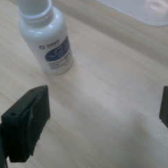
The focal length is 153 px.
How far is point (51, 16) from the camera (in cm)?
9.2
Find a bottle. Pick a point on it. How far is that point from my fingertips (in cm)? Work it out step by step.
Where the fingertips would meet: pixel (102, 92), depth ≈ 11.2 cm
Bottle: pixel (47, 41), depth ≈ 9.7 cm
Ahead = object depth - fingertip depth = 9.7 - 11.2 = -1.5 cm
Right of the fingertips ≈ -3.6 cm
Down from the fingertips ≈ -3.3 cm
Total distance = sqrt(ahead^2 + right^2 + down^2) = sqrt((-1.5)^2 + (-3.6)^2 + (-3.3)^2) = 5.1 cm
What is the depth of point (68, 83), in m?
0.135
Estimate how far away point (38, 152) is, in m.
0.114
